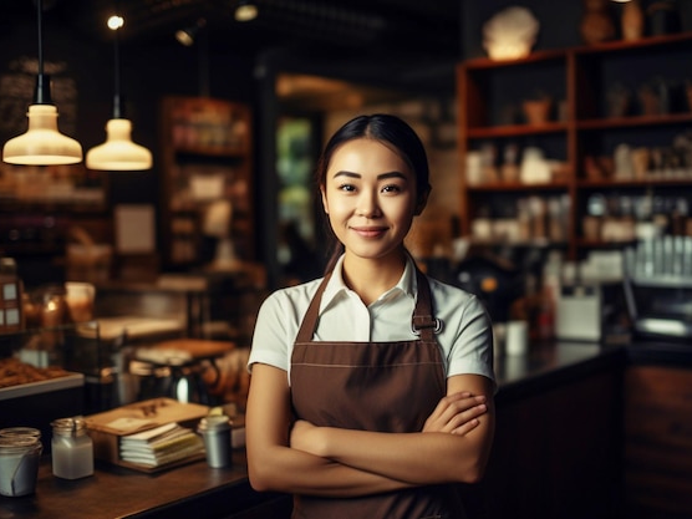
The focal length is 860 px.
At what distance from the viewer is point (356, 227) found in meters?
1.72

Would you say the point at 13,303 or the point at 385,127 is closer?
the point at 385,127

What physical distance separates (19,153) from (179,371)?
3.02ft

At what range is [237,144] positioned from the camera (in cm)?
823

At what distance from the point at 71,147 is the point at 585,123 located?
397 cm

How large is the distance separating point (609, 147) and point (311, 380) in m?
4.53

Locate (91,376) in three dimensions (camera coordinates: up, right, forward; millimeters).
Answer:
(-361, -785, 2654)

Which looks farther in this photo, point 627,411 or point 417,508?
point 627,411

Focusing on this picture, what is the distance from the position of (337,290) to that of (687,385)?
8.43 ft

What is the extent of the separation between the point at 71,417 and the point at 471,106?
172 inches

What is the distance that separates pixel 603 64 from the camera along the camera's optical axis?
573 cm

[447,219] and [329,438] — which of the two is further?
[447,219]

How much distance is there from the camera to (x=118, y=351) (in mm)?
3381

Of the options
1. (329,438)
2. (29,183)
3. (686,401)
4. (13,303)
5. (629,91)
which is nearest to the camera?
(329,438)

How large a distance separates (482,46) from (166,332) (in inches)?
127

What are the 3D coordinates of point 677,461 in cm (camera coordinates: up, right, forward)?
(-90, 149, 382)

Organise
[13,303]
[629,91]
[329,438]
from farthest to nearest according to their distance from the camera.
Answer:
[629,91] > [13,303] > [329,438]

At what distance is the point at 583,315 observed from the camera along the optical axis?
4299 mm

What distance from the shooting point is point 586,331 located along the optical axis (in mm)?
4280

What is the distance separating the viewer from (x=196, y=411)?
2.48 metres

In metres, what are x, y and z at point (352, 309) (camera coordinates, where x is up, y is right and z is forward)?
(-0.10, 0.01, 1.79)

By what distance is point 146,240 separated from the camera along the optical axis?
7503mm

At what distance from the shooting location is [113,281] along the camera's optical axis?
6.19 m
